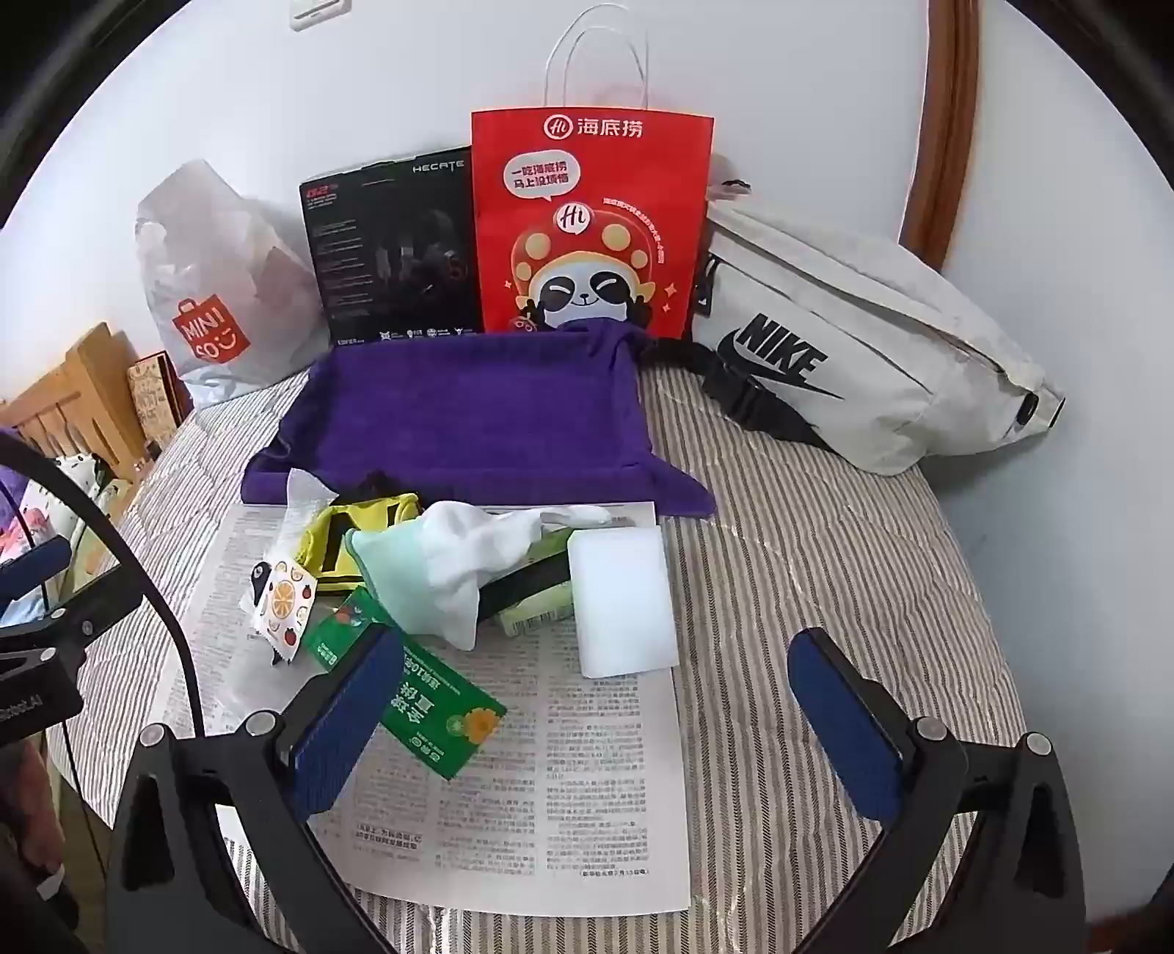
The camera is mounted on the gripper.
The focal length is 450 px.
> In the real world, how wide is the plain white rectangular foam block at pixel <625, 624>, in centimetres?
Around 5.3 centimetres.
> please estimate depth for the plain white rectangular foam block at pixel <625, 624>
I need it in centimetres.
Around 23.4 centimetres.
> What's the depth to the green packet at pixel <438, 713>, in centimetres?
Around 22.1 centimetres.
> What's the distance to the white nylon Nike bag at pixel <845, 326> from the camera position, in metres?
Around 0.327 metres.
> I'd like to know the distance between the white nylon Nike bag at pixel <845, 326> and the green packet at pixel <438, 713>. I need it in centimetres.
Around 41.9 centimetres.
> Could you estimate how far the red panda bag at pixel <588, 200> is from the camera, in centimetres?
Around 37.2 centimetres.
